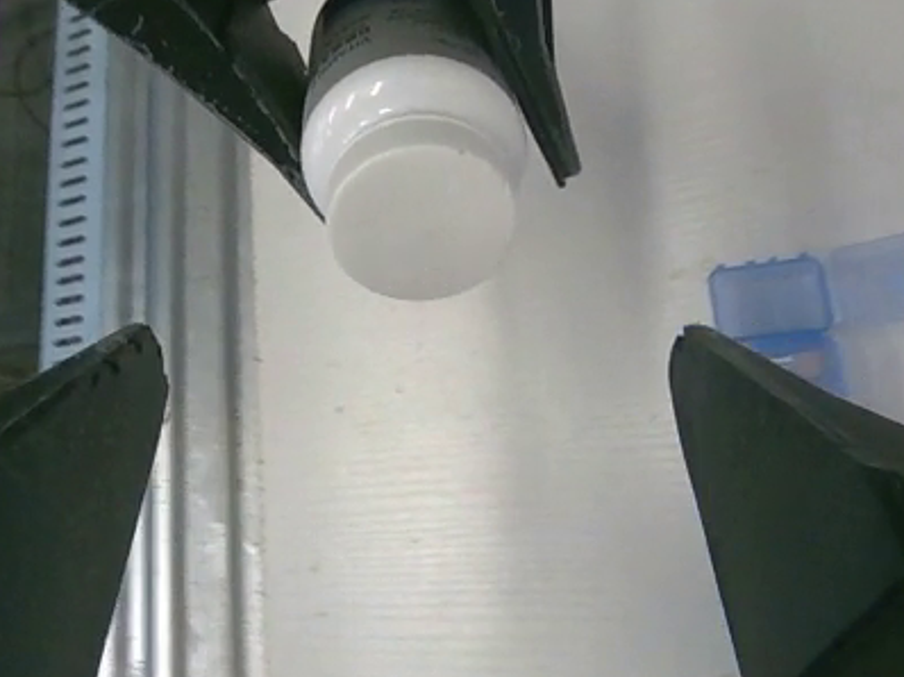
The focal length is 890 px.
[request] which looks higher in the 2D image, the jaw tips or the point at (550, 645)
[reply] the jaw tips
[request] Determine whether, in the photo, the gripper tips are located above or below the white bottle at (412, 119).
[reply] below
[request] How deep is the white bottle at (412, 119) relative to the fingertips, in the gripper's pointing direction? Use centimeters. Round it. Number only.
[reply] 5
